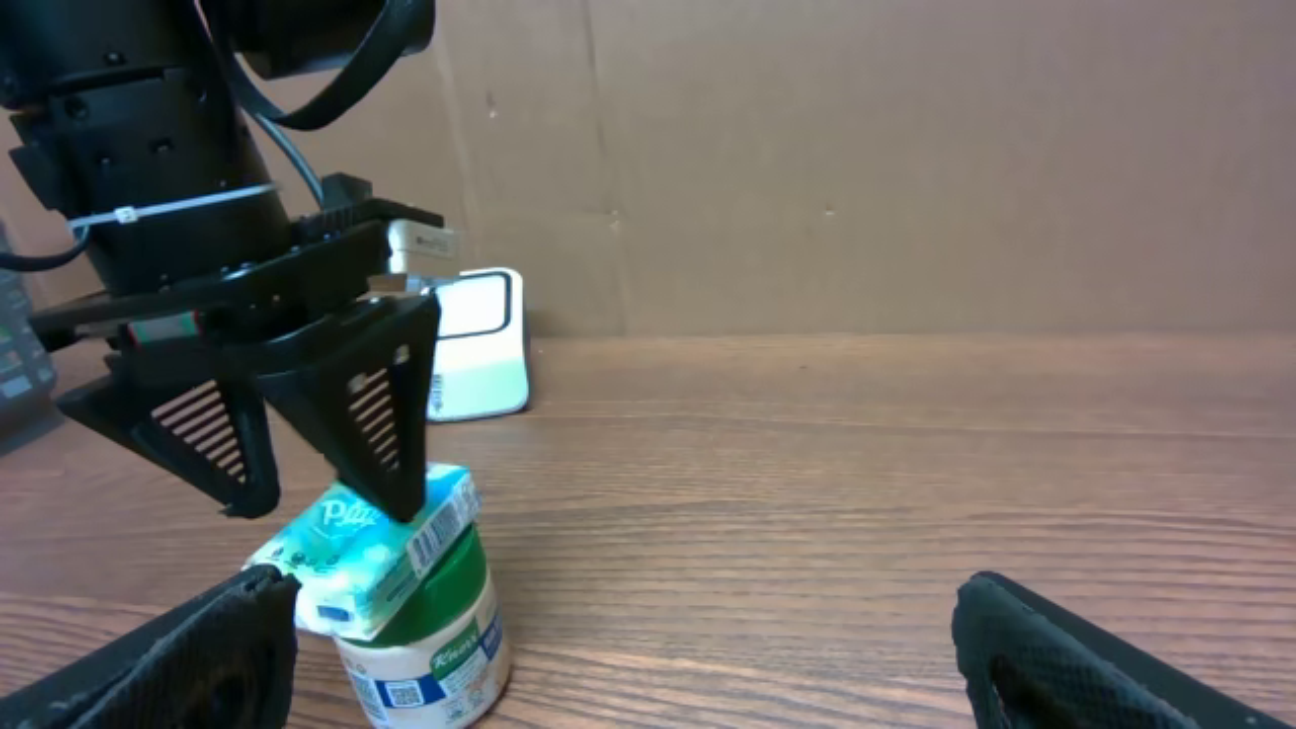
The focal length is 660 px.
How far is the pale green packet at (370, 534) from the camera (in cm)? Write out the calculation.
Actual size ~ 4.7 cm
Endpoints: (330, 489), (414, 585)
Size in pixels = sqrt((414 - 330)**2 + (585 - 489)**2) = 128 px
Distance from the camera = focal length * actual size / size in pixels = 660 * 4.7 / 128 = 24.2 cm
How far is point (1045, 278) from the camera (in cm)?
55.7
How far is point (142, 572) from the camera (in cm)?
39.9
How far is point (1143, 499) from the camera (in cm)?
37.0
